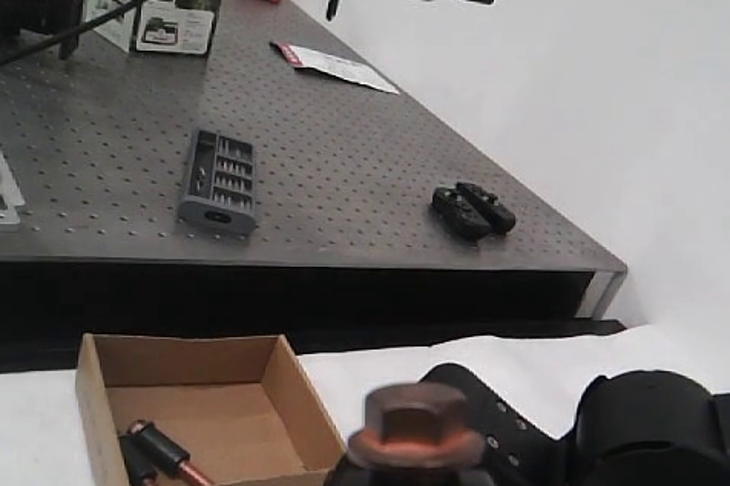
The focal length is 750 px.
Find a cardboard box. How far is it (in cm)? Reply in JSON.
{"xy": [238, 402], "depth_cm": 59.4}
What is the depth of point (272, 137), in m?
0.971
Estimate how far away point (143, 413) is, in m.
0.548
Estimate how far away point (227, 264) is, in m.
0.665
